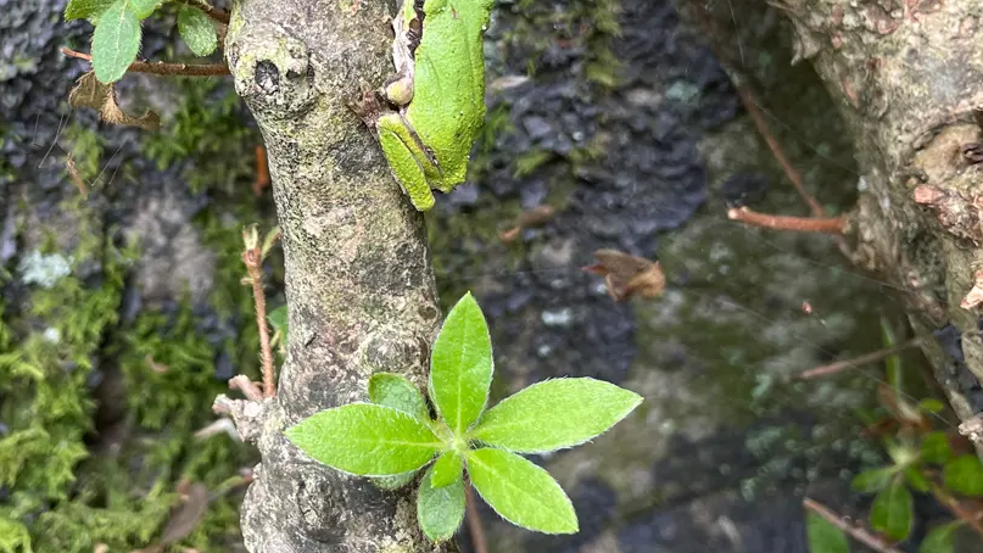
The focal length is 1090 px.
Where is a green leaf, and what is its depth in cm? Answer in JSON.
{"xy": [554, 414], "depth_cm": 13.0}
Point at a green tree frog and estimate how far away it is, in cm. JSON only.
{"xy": [435, 81], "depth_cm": 15.3}
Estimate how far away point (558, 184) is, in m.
0.208
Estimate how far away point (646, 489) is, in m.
0.225
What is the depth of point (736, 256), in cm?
21.4
